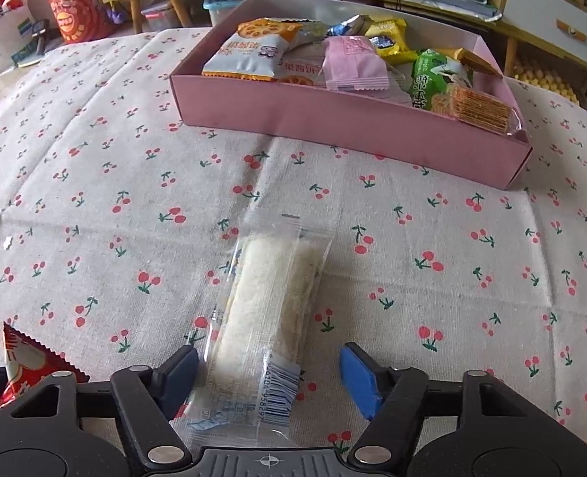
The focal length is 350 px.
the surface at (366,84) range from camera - 8 in
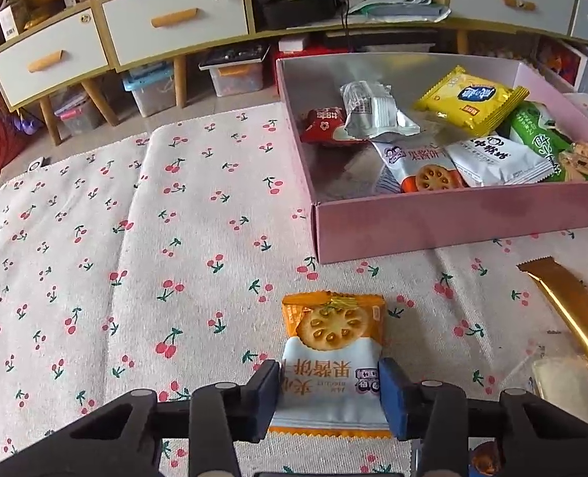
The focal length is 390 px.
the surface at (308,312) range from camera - 6 in
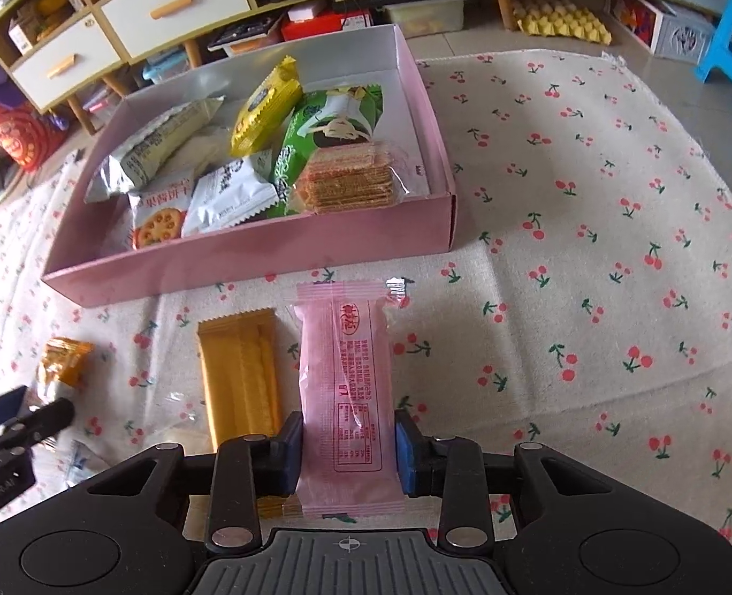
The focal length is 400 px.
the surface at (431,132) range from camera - 8 in
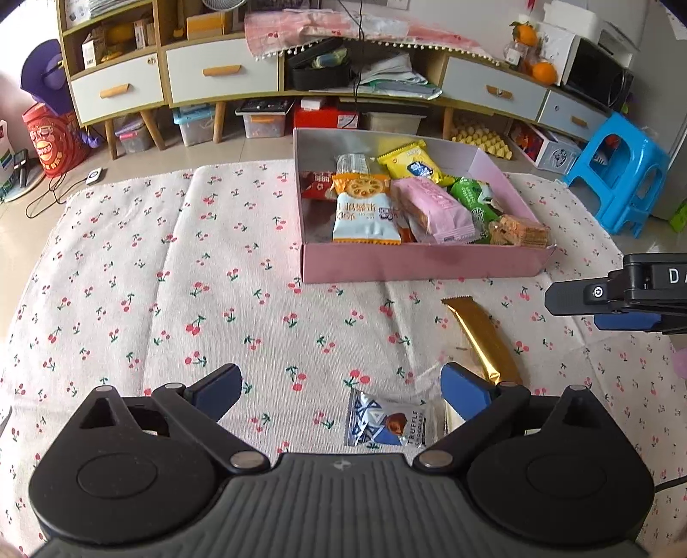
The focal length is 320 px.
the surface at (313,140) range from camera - 14 in
